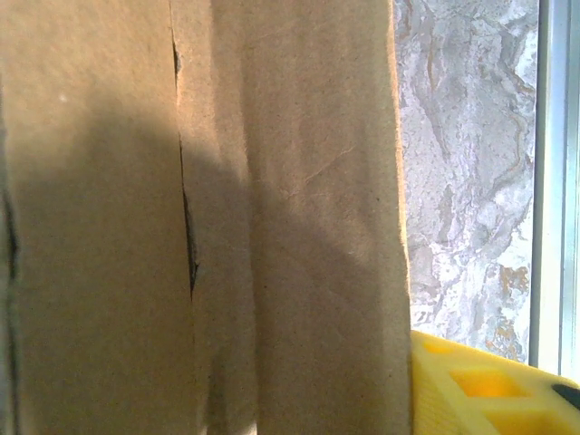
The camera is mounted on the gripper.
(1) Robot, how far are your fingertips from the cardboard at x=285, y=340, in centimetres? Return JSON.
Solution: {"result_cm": 2.2}
